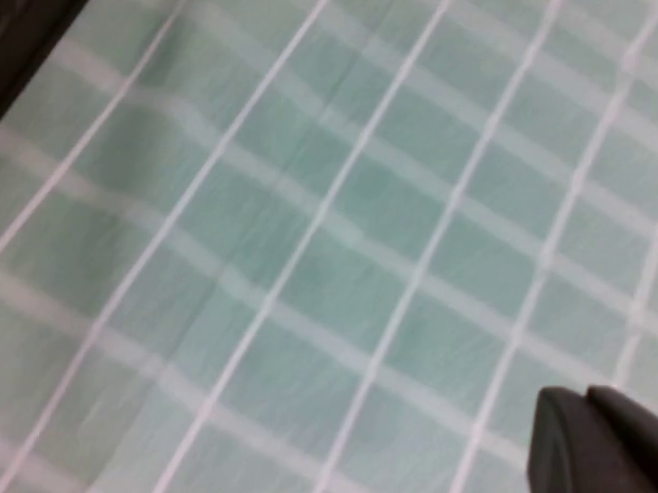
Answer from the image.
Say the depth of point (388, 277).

11.0 in

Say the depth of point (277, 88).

11.6 in

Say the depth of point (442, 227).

11.7 in

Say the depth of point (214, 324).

9.9 in

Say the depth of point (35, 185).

9.7 in

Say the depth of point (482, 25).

13.3 in

